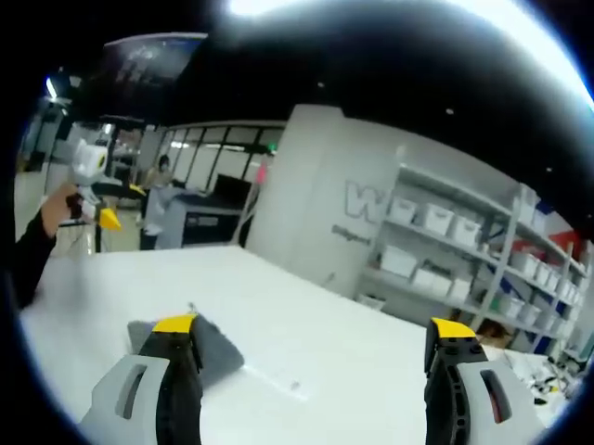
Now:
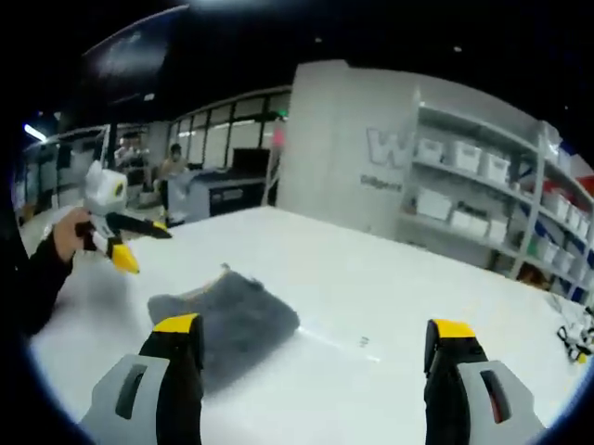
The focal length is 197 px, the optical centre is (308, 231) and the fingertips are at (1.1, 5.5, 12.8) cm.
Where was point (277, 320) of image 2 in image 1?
[226, 359]
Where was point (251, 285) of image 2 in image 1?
[211, 326]
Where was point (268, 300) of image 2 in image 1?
[222, 342]
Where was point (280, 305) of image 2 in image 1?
[231, 347]
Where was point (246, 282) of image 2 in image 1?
[207, 322]
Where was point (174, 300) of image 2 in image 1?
[148, 325]
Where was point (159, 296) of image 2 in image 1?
[134, 321]
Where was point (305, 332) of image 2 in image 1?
[249, 370]
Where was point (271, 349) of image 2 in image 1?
[218, 383]
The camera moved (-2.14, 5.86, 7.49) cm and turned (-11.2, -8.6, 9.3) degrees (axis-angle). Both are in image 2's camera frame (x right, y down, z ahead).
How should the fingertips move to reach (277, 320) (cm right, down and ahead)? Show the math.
Match in image 1: (226, 359)
Lens distortion: too large to triangulate
Depth ≈ 25.7 cm
Right of the camera ≈ -4.3 cm
Down from the camera ≈ 12.7 cm
Offset = (right, down, depth) − fingertips = (-4.3, 12.7, 25.7) − (1.1, 5.5, 12.8) = (-5.4, 7.2, 12.9) cm
Between the fingers? no
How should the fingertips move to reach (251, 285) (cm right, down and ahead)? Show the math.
Match in image 1: (211, 326)
Lens distortion: too large to triangulate
Depth ≈ 29.8 cm
Right of the camera ≈ -9.1 cm
Down from the camera ≈ 8.7 cm
Offset = (right, down, depth) − fingertips = (-9.1, 8.7, 29.8) − (1.1, 5.5, 12.8) = (-10.2, 3.2, 17.0) cm
Between the fingers? no
